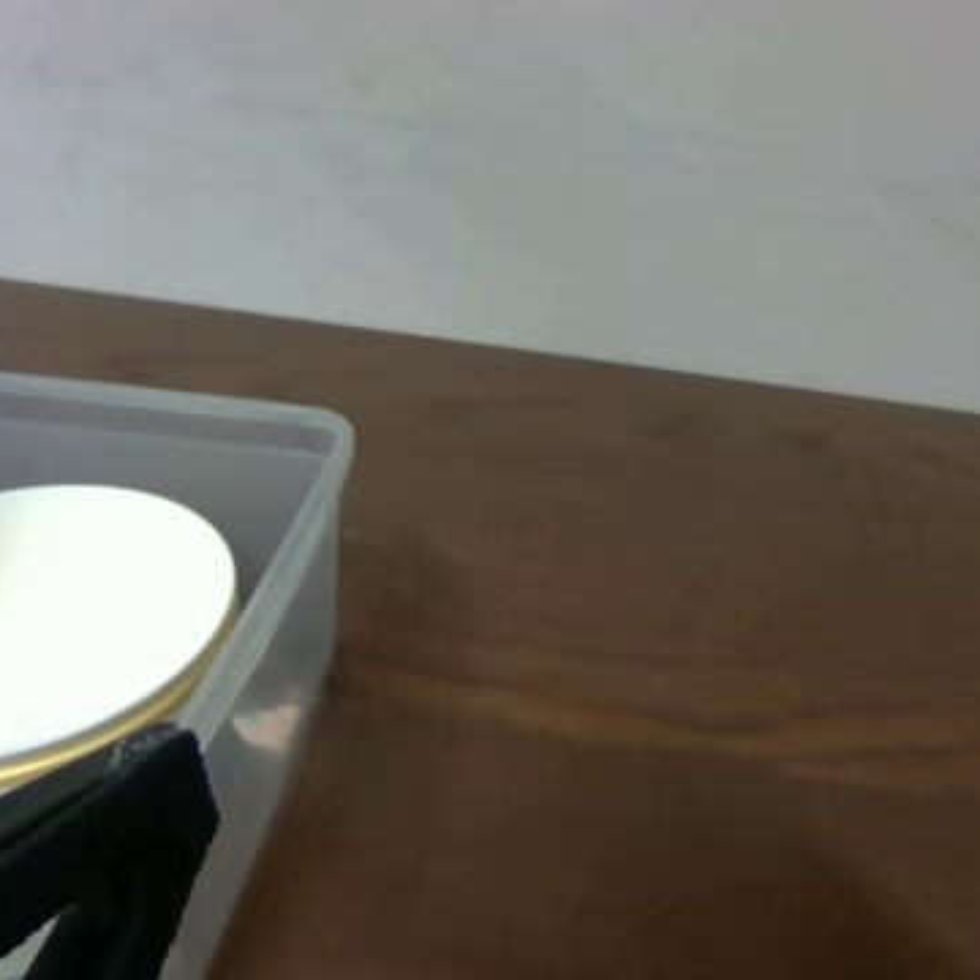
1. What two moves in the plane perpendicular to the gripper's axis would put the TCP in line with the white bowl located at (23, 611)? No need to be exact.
You'd move 0.19 metres left and 0.08 metres down.
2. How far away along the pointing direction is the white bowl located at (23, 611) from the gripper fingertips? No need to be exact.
I'd say 0.16 metres.
